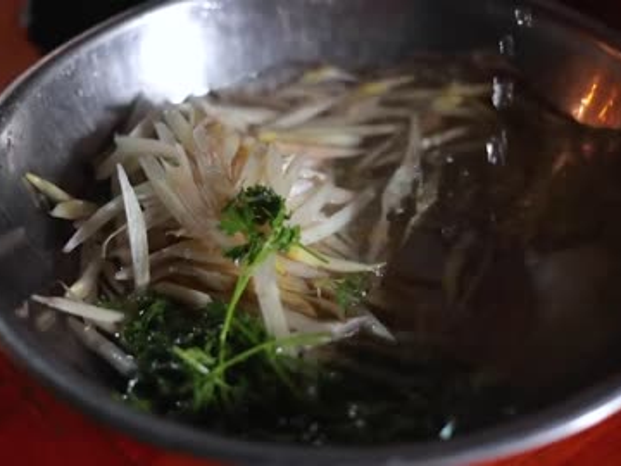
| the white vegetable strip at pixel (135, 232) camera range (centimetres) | 49 |
